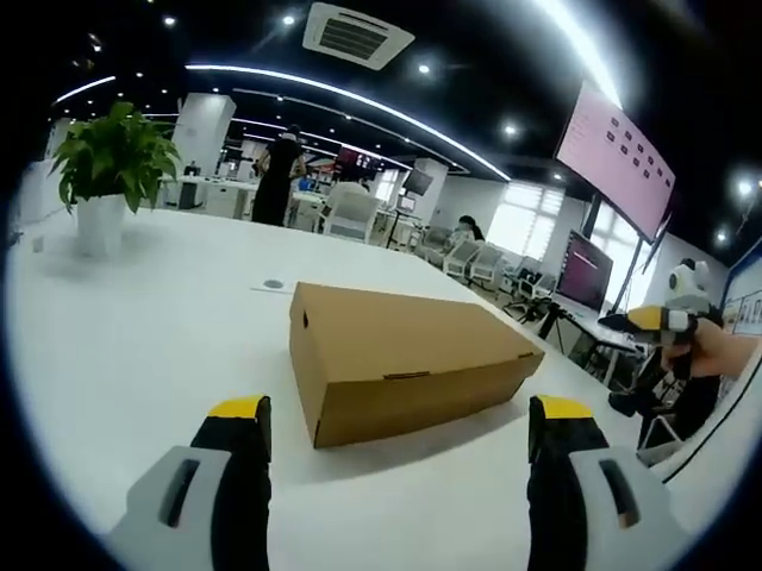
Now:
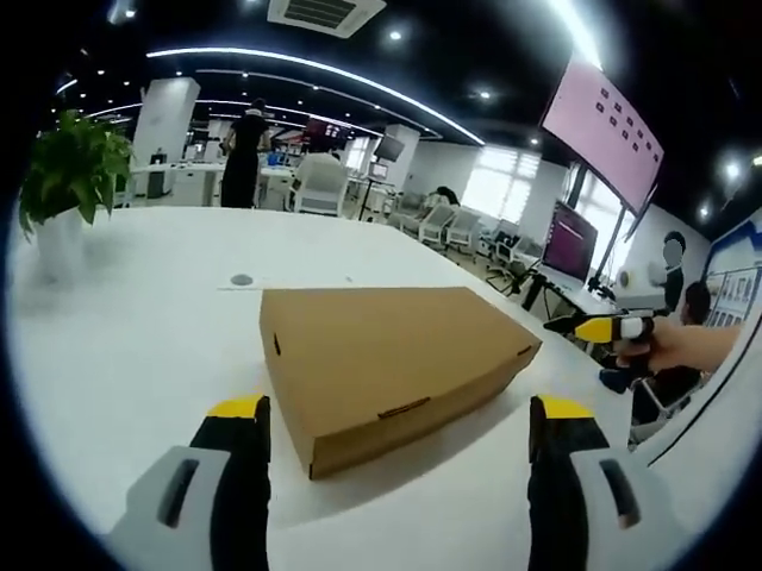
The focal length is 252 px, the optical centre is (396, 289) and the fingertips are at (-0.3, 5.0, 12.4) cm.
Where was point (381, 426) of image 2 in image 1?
[387, 393]
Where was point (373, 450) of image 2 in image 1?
[377, 425]
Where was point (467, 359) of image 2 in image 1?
[467, 353]
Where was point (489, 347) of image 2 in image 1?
[490, 348]
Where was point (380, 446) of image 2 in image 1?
[385, 422]
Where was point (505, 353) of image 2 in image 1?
[506, 355]
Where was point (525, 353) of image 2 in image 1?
[526, 358]
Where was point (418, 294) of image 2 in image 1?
[428, 302]
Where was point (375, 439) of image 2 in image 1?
[381, 409]
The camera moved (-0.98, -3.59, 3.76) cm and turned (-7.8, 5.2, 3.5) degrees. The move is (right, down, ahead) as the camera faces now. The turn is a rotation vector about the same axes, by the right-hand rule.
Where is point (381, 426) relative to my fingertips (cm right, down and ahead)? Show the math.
In image 1: (387, 393)
Lens distortion: too large to triangulate
Depth by eye ~ 14.1 cm
Right of the camera ~ -0.9 cm
Down from the camera ~ 8.6 cm
Offset = (right, down, depth) - fingertips = (-0.9, 8.6, 14.1) - (-0.3, 5.0, 12.4) = (-0.6, 3.6, 1.7) cm
Between the fingers? no
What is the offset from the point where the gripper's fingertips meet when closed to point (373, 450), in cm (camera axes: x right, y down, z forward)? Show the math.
In image 1: (377, 425)
Lens distortion: too large to triangulate
Depth by eye ~ 16.9 cm
Right of the camera ~ -1.8 cm
Down from the camera ~ 12.7 cm
Offset = (right, down, depth) - fingertips = (-1.8, 12.7, 16.9) - (-0.3, 5.0, 12.4) = (-1.5, 7.7, 4.5) cm
Between the fingers? no
